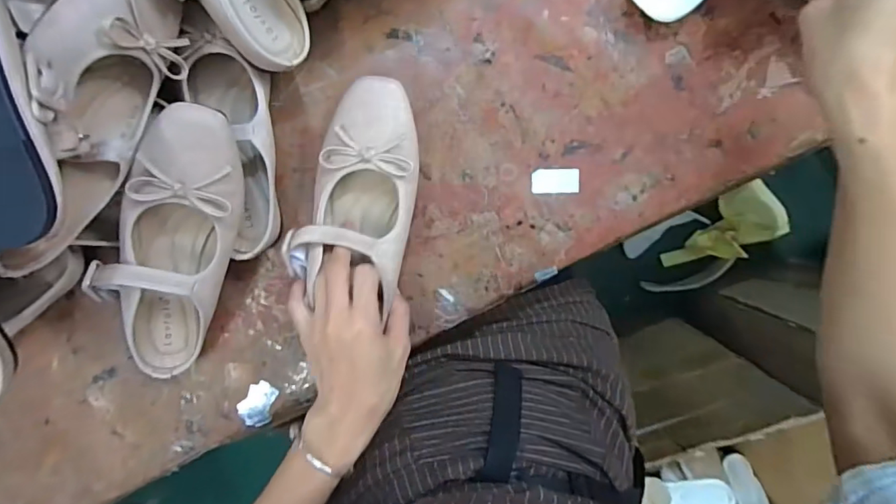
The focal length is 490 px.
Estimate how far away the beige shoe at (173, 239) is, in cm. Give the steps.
Edge pixels: (222, 113), (135, 364)
Actual size across the line of sight ~ 21.5 cm
Size in the image = sqrt((222 - 135)**2 + (364 - 113)**2) = 266 px
Depth = focal length * actual size / size in the image = 490 * 21.5 / 266 = 39.6 cm
